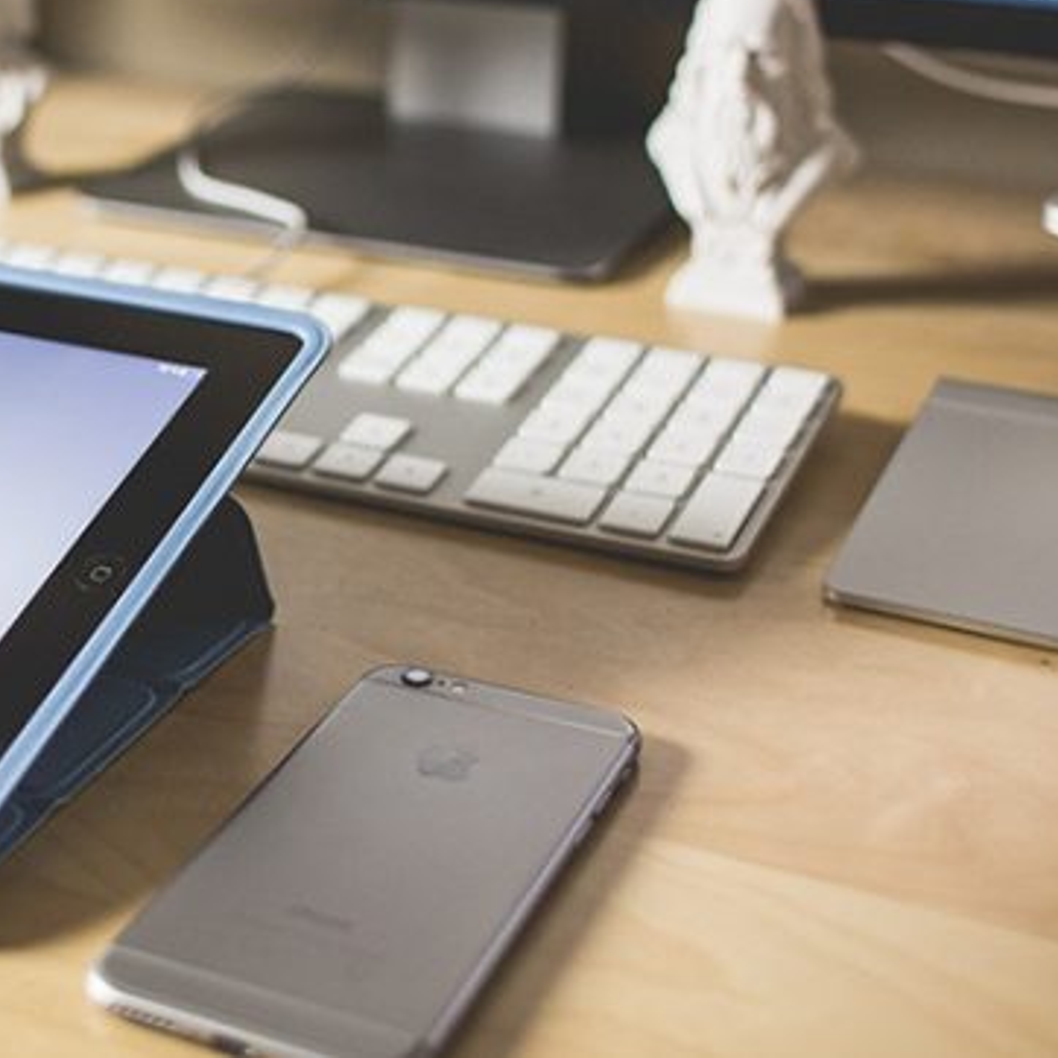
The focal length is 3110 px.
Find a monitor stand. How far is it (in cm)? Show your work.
Position in the image: (439, 153)
Endpoints: (89, 182), (650, 165)
Span in the image = sqrt((650 - 89)**2 + (182 - 165)**2) = 561 px
Physical span ~ 21.5 cm
Depth = focal length * physical span / span in the image = 3110 * 21.5 / 561 = 119.2 cm
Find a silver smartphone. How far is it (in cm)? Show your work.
Position in the image: (372, 872)
Endpoints: (144, 1024), (618, 714)
Span in the image = sqrt((618 - 144)**2 + (1024 - 714)**2) = 566 px
Physical span ~ 12.9 cm
Depth = focal length * physical span / span in the image = 3110 * 12.9 / 566 = 70.9 cm
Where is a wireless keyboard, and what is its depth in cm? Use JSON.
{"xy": [480, 404], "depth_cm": 93.0}
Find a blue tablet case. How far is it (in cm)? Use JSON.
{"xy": [18, 787], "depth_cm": 72.1}
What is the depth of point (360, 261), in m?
1.095
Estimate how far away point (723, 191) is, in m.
1.028
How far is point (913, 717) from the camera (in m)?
0.780
